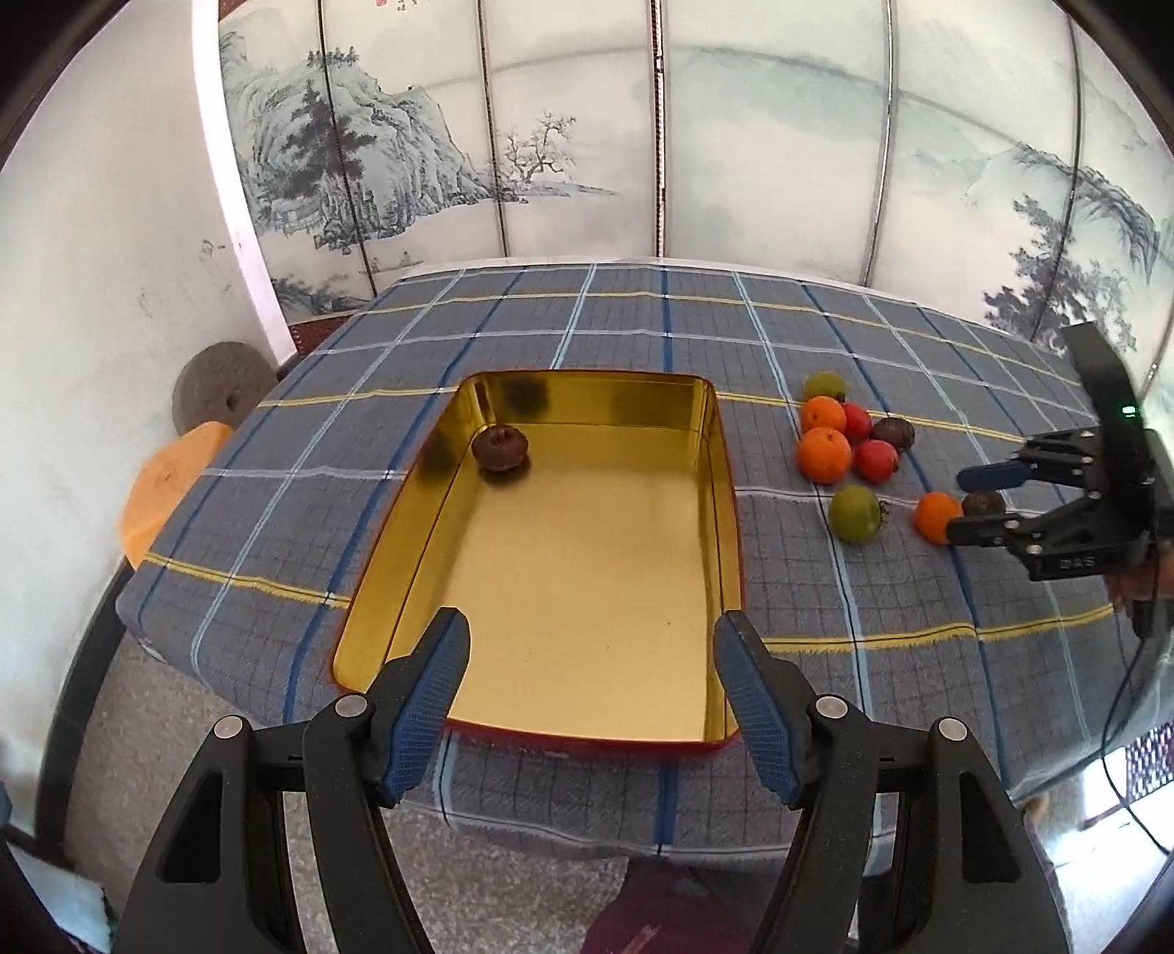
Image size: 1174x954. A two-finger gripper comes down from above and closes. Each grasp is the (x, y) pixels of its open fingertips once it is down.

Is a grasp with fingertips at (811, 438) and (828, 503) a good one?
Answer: No

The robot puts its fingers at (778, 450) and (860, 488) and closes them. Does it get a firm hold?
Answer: Yes

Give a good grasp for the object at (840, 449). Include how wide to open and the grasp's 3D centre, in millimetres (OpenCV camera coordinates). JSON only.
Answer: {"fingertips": [[794, 442], [846, 492]], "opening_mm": 57, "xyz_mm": [162, -21, 287]}

